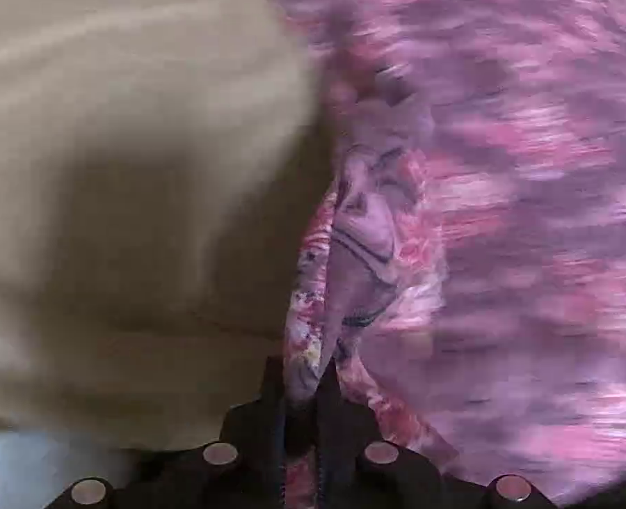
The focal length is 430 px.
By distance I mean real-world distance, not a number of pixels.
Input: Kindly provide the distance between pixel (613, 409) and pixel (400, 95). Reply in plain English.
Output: 0.19 m
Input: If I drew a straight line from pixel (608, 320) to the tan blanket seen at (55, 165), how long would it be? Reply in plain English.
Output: My estimate is 0.27 m.
